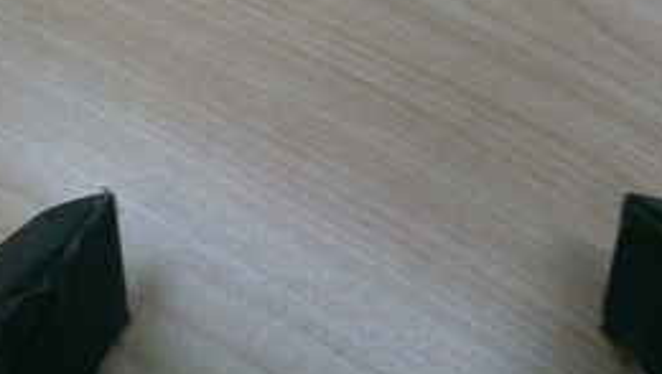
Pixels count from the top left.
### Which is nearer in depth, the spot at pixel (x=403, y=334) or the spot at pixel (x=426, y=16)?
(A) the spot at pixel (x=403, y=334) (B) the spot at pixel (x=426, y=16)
A

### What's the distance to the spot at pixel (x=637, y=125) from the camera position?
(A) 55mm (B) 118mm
B

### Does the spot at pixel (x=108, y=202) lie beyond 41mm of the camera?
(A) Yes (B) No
A

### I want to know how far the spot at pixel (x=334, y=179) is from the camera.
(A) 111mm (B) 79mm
A

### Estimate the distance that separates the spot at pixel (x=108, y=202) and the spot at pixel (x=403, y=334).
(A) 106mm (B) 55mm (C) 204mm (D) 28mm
B

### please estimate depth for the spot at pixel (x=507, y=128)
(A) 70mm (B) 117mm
B

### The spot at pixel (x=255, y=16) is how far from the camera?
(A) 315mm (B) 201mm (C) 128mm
C

